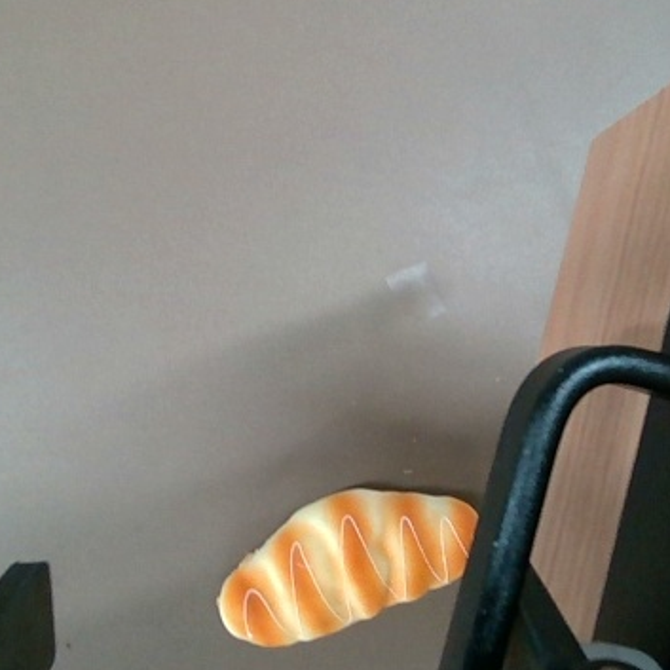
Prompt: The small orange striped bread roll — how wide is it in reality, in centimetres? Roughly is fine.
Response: 6 centimeters

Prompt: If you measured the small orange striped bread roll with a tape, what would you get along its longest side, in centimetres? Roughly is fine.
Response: 13 centimeters

